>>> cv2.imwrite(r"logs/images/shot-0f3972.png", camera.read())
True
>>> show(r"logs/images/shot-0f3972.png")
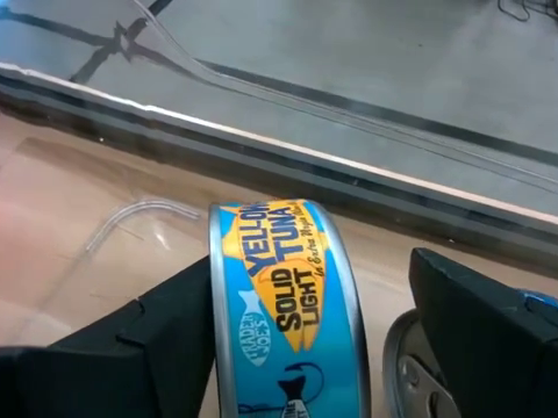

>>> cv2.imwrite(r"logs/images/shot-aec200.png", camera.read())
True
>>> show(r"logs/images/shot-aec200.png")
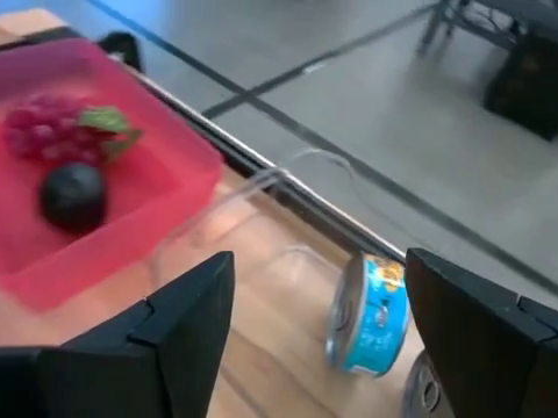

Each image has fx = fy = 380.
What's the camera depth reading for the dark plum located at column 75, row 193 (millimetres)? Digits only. 305
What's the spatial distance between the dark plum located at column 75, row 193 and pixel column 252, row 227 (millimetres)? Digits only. 155
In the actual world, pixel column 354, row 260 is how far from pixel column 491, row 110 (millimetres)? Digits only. 2512
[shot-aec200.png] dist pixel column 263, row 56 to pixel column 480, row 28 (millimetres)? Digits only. 1473
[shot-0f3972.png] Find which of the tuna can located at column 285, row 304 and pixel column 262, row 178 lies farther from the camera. pixel column 262, row 178
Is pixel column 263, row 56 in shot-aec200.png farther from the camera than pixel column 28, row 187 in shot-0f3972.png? Yep
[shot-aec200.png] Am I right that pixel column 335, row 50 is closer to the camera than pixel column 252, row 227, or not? Nope
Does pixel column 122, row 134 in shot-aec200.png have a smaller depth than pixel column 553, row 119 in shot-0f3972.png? Yep
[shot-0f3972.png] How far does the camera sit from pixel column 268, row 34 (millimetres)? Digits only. 1819
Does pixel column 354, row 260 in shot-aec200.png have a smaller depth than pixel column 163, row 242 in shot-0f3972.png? Nope
